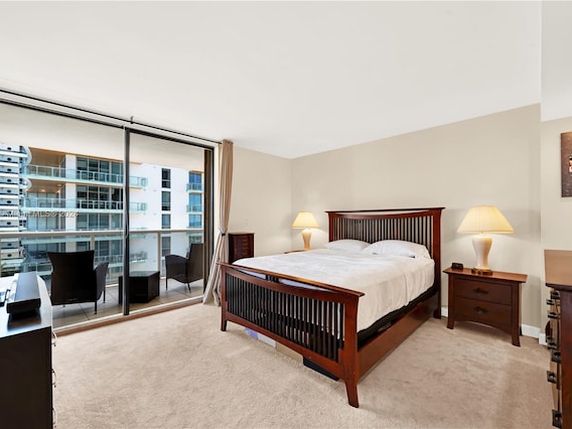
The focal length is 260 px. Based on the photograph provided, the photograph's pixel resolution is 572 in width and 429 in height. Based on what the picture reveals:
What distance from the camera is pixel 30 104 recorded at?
2.53 metres

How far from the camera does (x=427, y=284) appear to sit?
3.13m

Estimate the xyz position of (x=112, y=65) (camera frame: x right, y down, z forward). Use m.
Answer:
(-1.40, -1.19, 2.03)

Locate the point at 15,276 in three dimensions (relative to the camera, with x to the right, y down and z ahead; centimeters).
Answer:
(-202, 46, 184)

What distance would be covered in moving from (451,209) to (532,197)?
0.74 metres

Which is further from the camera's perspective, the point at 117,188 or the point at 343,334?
the point at 117,188

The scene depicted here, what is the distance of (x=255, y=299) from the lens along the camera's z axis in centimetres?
256

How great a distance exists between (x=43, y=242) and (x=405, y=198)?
15.5 ft

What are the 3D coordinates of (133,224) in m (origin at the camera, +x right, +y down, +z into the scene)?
(-2.16, 0.14, 3.59)

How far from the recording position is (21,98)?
96.1 inches

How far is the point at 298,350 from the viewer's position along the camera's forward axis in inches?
84.7

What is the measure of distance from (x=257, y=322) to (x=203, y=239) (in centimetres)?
213

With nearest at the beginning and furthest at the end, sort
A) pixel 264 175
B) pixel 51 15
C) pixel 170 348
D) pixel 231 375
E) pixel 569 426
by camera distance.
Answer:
1. pixel 569 426
2. pixel 51 15
3. pixel 231 375
4. pixel 170 348
5. pixel 264 175

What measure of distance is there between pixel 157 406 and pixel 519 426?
2.26 metres

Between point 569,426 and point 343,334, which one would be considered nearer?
point 569,426

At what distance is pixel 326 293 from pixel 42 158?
3.45m

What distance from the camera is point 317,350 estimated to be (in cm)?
206

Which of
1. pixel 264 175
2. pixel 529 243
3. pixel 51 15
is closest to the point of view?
pixel 51 15

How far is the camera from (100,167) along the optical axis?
11.3ft

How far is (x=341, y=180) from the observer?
454cm

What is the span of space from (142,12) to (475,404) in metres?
3.28

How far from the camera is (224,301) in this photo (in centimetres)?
289

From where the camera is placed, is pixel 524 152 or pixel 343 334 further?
pixel 524 152
